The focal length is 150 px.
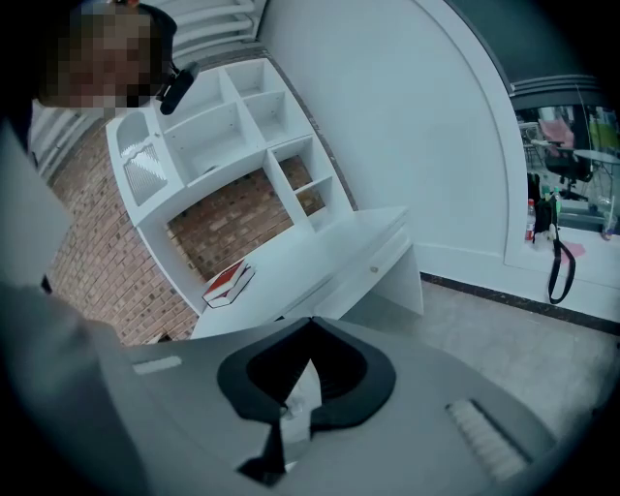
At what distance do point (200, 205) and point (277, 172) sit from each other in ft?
1.725

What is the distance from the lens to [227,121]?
1.962 ft

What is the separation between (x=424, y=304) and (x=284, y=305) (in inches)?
40.90

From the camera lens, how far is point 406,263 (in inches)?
27.24

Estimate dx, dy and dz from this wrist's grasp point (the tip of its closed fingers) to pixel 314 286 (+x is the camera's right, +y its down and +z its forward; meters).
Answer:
(0.013, 0.059, 0.282)

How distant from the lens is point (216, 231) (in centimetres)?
80.4

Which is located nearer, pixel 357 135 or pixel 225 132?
pixel 225 132

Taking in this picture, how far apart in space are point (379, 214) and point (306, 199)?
56.4 cm

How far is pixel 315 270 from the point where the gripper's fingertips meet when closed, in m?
0.349

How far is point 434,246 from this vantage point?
31.26 inches

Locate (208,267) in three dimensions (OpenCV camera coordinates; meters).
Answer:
(-0.650, 0.143, 0.805)

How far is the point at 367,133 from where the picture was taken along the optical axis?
724 mm

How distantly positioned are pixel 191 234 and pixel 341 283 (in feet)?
2.937

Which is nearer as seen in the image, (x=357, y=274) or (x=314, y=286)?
(x=314, y=286)

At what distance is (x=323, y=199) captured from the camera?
3.201 feet

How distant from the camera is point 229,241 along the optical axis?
844 millimetres

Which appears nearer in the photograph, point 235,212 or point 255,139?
point 255,139

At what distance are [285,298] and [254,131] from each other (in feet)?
2.462

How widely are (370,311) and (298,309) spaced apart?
93.3cm

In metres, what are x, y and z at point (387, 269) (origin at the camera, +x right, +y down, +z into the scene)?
(0.287, 0.093, 0.512)

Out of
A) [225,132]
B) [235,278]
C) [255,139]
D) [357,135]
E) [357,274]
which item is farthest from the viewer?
[357,135]

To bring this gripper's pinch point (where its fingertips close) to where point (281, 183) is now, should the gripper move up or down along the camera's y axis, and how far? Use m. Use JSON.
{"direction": "up", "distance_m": 0.367}

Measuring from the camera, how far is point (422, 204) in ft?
2.389

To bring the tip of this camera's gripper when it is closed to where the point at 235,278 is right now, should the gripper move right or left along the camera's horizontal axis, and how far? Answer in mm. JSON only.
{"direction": "left", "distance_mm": 310}

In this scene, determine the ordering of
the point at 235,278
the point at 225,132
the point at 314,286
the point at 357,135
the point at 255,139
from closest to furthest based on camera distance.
1. the point at 314,286
2. the point at 235,278
3. the point at 255,139
4. the point at 225,132
5. the point at 357,135

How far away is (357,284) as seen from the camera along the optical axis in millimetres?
459

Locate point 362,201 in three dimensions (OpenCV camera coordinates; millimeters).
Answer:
(413, -351, 1126)
